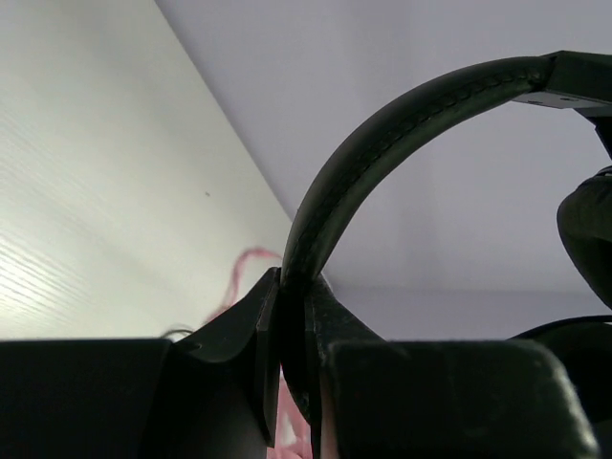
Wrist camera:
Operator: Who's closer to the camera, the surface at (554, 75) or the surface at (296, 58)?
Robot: The surface at (554, 75), it seems.
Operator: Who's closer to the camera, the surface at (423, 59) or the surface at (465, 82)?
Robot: The surface at (465, 82), it seems.
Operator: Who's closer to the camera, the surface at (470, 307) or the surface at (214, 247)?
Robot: The surface at (214, 247), it seems.
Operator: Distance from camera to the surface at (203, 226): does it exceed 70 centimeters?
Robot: No.
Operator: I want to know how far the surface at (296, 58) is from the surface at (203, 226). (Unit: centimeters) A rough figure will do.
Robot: Roughly 25 centimeters.
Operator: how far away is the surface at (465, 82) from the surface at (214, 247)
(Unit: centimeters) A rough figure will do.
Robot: About 47 centimeters.
